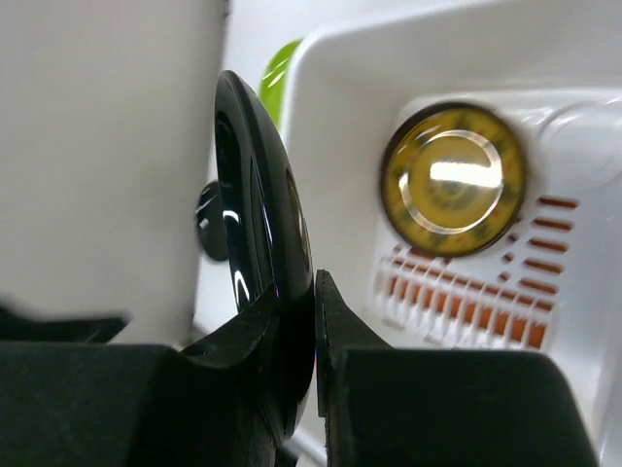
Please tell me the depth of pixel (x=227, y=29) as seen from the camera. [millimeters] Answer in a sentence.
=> Measured from the camera, pixel (x=227, y=29) is 698 mm away.
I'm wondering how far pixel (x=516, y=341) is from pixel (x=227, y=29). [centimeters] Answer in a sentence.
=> The distance separating pixel (x=227, y=29) and pixel (x=516, y=341) is roughly 68.5 cm.
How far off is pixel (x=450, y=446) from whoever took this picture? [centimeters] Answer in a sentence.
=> Pixel (x=450, y=446) lies at roughly 2.9 cm from the camera.
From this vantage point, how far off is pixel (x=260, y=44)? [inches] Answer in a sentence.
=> The range from the camera to pixel (x=260, y=44) is 24.6 in.
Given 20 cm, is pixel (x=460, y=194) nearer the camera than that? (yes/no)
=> No.
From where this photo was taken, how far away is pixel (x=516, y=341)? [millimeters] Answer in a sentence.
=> Pixel (x=516, y=341) has a depth from the camera of 337 mm.
